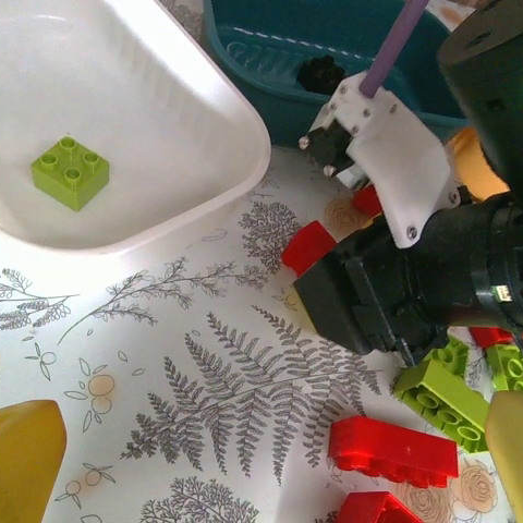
Query: Do I correct left or right to get aligned with the lime green lego @ 70,171? Tell me briefly.
Result: I'm going with left.
Query: How far in front of the end effector tip, along its axis, is the lime green lego @ 70,171? Tell me briefly.
Result: Roughly 6.8in.
Query: The lime green lego @ 70,171: does the gripper go up or down in its camera picture to point straight at it? Tell me briefly.
Result: Up.
